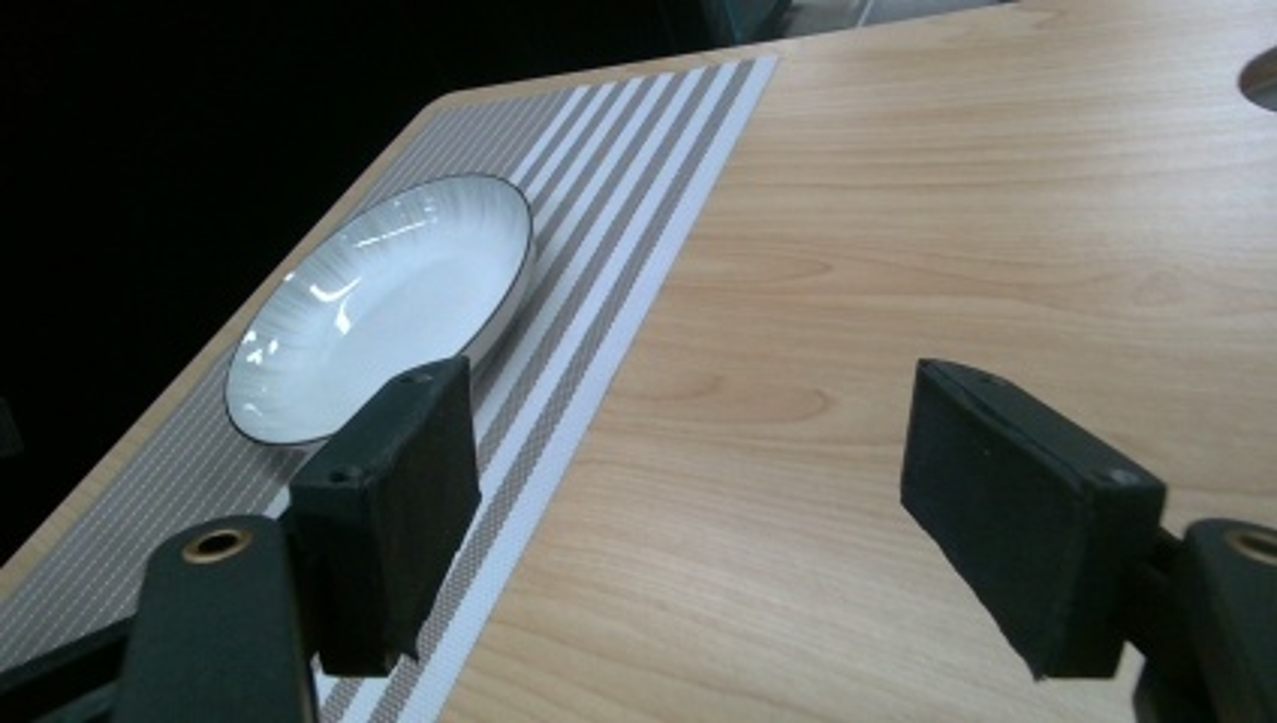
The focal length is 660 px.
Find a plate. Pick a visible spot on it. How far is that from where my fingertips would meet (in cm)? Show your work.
Where the fingertips would meet: pixel (689, 399), depth ≈ 11.2 cm
Plate: pixel (402, 296), depth ≈ 37.5 cm
Forward = object depth − fingertip depth = 37.5 − 11.2 = 26.3 cm
Right of the fingertips ≈ -14.4 cm
Down from the fingertips ≈ -4.3 cm
Distance = √(forward² + right² + down²) = √(26.3² + (-14.4)² + (-4.3)²) = 30.3 cm
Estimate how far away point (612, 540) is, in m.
0.224
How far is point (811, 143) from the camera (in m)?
0.318
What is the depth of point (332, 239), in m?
0.388
